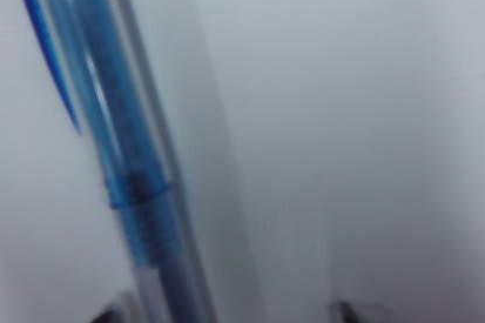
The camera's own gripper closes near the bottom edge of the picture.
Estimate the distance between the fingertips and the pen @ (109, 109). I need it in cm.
4.1
